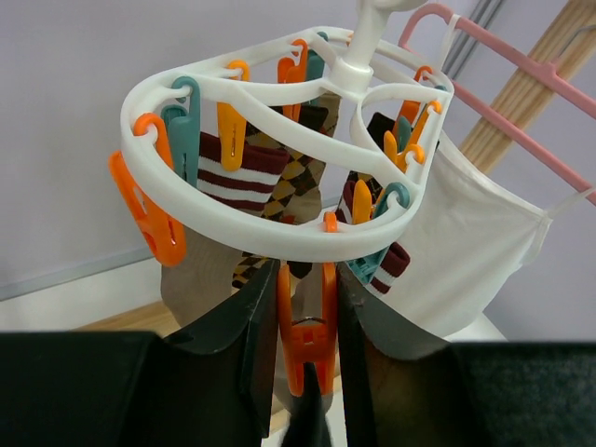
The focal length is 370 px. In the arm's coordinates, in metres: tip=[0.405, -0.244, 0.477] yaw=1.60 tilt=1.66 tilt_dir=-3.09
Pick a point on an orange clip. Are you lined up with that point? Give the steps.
Orange clip: pixel (305, 340)
Going straight down, the gripper lands at: (305, 270)
Gap right in the image ≈ 0.002 m
Gap up in the image ≈ -0.028 m
Image right, in the arm's axes = (cos(yaw), sin(yaw)) = (cos(1.60), sin(1.60)) = (-0.029, 1.000)
Image up, in the arm's axes = (-sin(yaw), cos(yaw)) = (-1.000, -0.029)
Move = gap right × image right + gap up × image up = 0.002 × (-0.029, 1.000) + (-0.028) × (-1.000, -0.029) = (0.028, 0.003) m
Goal = tip + move = (0.405, -0.244) + (0.028, 0.003) = (0.433, -0.241) m
Length of the move = √(0.028² + 0.003²) = 0.028 m
Lined up (within 0.02 m)? 0.028 ≥ 0.02, so no
